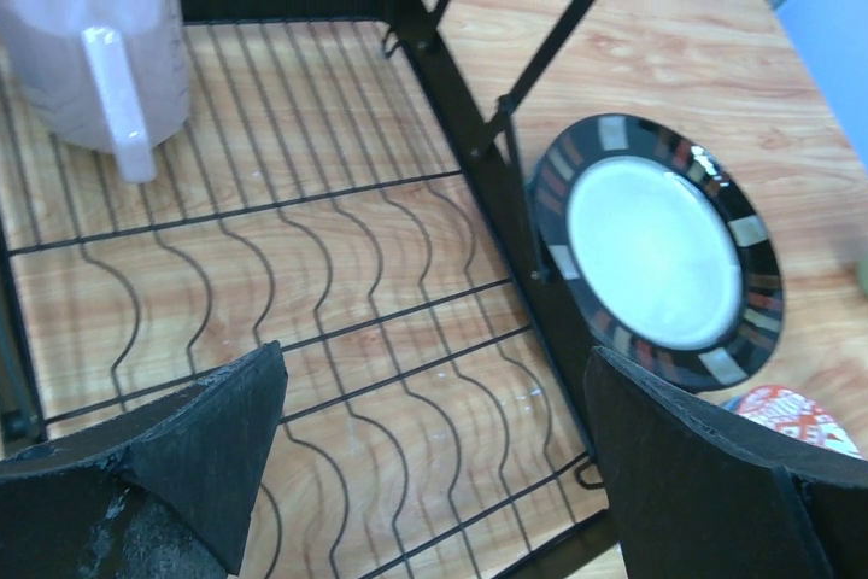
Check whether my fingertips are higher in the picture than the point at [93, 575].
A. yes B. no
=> A
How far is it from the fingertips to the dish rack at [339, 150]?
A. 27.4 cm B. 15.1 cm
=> A
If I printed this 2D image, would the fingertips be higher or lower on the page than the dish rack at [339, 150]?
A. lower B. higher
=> A
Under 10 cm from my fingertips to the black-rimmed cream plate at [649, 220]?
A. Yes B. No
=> B
